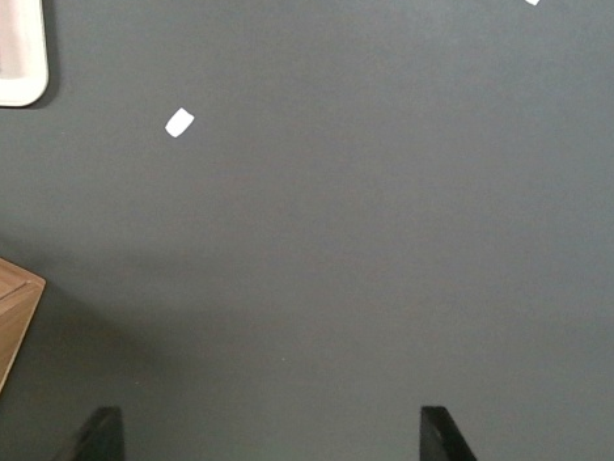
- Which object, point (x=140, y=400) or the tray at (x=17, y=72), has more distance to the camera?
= point (x=140, y=400)
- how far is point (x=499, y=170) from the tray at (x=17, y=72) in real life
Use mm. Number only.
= 514
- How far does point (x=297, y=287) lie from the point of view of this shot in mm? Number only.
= 574
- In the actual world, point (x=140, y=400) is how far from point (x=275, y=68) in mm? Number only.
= 419
